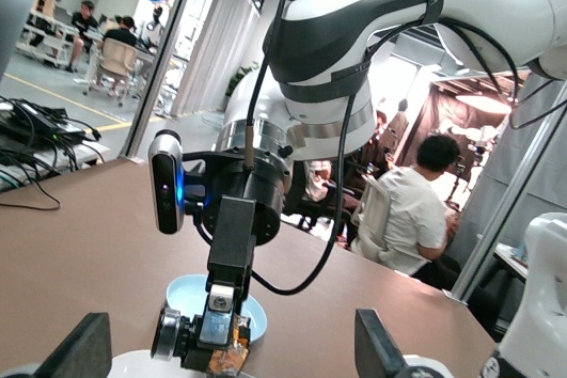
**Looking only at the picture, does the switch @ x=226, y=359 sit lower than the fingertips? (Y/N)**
Y.

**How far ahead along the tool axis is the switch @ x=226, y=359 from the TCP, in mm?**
Roughly 170mm ahead of the tips.

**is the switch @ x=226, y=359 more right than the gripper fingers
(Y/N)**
N

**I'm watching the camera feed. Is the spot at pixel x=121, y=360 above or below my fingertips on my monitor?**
The spot at pixel x=121, y=360 appears below the fingertips in the image.

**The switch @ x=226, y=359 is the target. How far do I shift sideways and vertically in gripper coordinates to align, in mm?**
It's 19mm left and 117mm down in the gripper's frame.

